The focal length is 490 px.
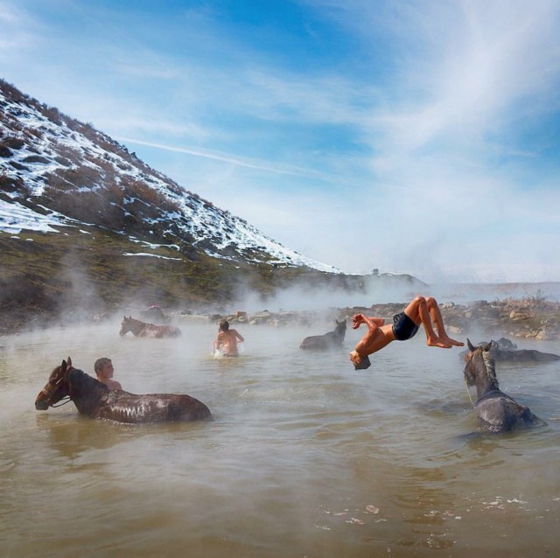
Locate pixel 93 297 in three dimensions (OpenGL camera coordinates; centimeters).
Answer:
(-1601, -161, -4169)

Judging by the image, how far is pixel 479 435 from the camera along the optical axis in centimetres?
827

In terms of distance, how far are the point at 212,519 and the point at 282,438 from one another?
3347mm

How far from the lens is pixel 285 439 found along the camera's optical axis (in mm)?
8508

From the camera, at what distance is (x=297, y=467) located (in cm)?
699

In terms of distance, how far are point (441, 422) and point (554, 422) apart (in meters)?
1.99

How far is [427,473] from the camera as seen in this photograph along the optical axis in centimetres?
667

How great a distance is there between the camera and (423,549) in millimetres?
4547

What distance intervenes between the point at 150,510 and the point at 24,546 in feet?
4.26

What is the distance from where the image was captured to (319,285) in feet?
241

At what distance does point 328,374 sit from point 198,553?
34.3 ft

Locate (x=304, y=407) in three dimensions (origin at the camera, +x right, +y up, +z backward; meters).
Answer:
(0.56, -2.90, -10.99)

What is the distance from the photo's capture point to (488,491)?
594cm

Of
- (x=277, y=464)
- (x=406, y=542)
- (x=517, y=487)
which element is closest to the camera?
(x=406, y=542)

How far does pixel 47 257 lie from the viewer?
2003 inches

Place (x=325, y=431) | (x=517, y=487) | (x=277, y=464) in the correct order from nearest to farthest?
(x=517, y=487) → (x=277, y=464) → (x=325, y=431)

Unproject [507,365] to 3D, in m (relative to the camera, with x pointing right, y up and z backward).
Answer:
(7.27, -2.75, -15.52)

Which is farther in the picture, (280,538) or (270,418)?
(270,418)

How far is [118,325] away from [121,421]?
1020 inches

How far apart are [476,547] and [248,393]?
8.48 meters

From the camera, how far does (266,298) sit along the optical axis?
2304 inches

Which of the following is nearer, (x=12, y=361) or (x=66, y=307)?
(x=12, y=361)

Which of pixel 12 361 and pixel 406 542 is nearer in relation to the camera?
pixel 406 542
